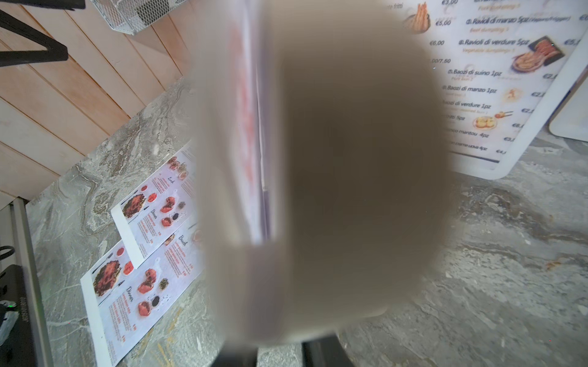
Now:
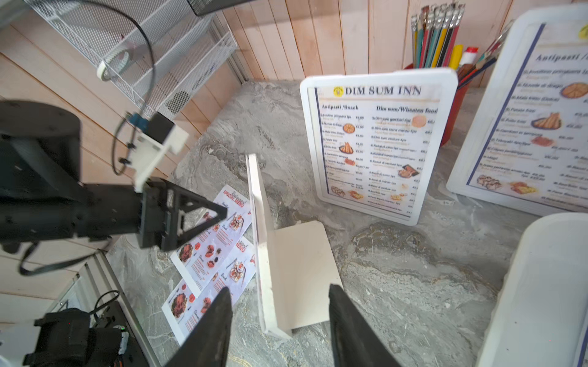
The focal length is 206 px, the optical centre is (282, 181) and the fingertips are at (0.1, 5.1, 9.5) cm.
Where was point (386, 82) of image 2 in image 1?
out of view
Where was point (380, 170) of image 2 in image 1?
[474, 63]
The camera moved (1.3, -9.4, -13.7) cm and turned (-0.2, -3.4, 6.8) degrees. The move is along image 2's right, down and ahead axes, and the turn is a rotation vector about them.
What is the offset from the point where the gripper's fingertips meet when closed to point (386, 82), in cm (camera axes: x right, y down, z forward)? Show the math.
Same point in image 1: out of view, so can't triangulate
Depth ≈ 21.9 cm
Right of the camera ≈ 11.2 cm
Down from the camera ≈ -9.9 cm
Offset = (right, down, depth) - fingertips = (11.2, -9.9, 21.9) - (0.1, 5.1, 9.5) = (11.1, -15.0, 12.4) cm
Between the fingers? no
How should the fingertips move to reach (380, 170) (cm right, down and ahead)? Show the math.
Same point in image 1: (474, 63)
Lens distortion: small
Without the rotation = (474, 63) rotated by (0.2, 3.4, -6.8) degrees = (482, 31)
Shift in y = 31 - 170 = -139 px
Pixels from centre = 31 - 181 = -150 px
Depth = (focal length × move down - pixels from centre × move ahead) / shift = (206 × (-9.4) - (-150) × (-13.7)) / (-139) = (-1936.4 - 2055) / (-139) = -3991.4 / (-139) = 28.7 cm
Right of the camera ≈ 13.9 cm
Down from the camera ≈ -1.4 cm
Offset = (right, down, depth) - fingertips = (13.9, -1.4, 28.7) - (0.1, 5.1, 9.5) = (13.8, -6.5, 19.2) cm
Between the fingers? no
